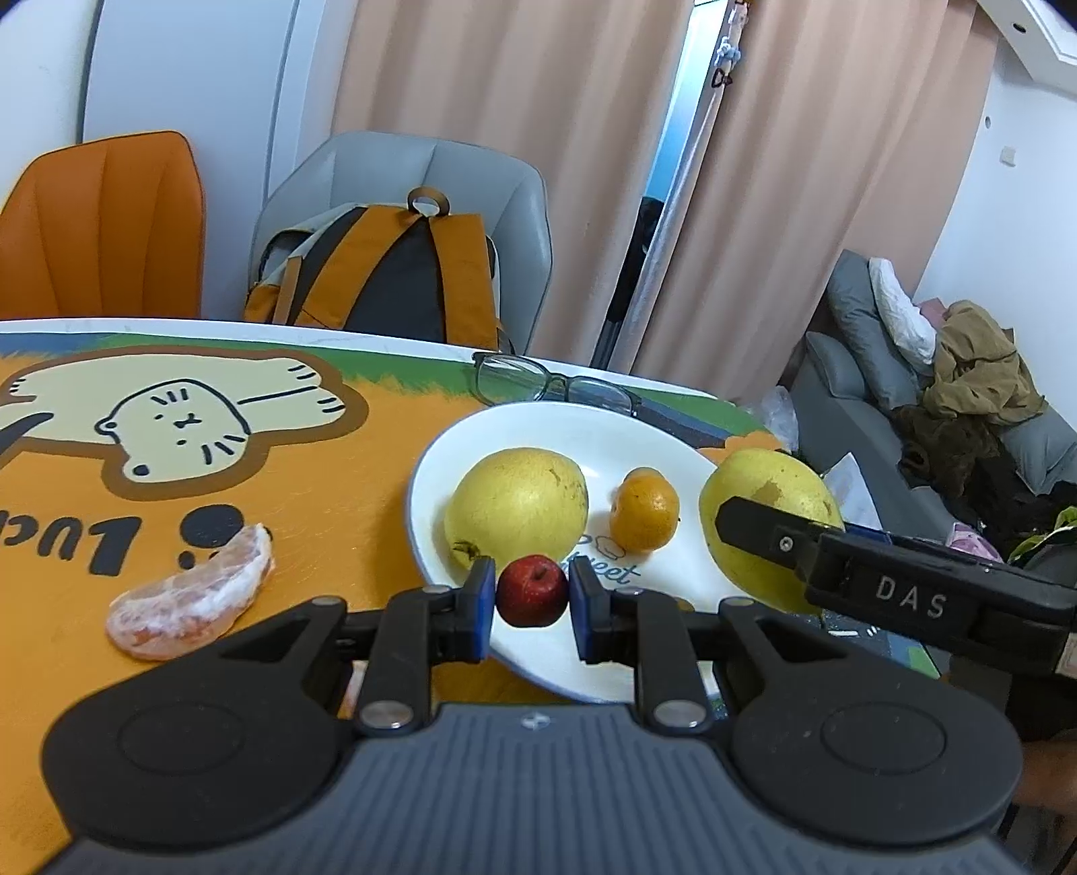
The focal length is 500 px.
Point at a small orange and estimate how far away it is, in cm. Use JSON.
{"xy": [645, 510], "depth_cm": 26.1}
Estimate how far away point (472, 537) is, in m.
0.209
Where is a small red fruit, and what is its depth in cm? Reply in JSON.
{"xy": [532, 591], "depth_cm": 12.6}
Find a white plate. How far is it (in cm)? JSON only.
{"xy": [573, 431], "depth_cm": 31.6}
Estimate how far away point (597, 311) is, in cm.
160.6
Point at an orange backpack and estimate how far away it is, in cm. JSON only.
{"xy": [398, 270], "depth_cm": 61.4}
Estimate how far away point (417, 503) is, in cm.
22.2
